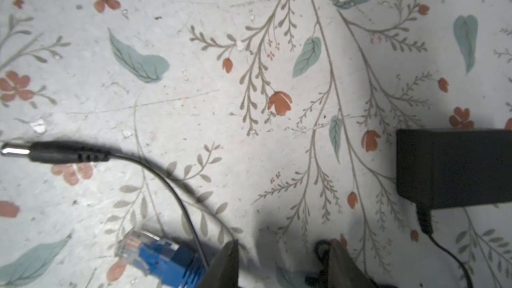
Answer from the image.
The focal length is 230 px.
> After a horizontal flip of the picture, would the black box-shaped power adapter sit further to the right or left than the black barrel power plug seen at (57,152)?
Left.
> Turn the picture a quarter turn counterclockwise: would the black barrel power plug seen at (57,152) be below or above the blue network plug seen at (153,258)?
Below.
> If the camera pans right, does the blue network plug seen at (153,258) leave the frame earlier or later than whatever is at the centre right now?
Earlier.
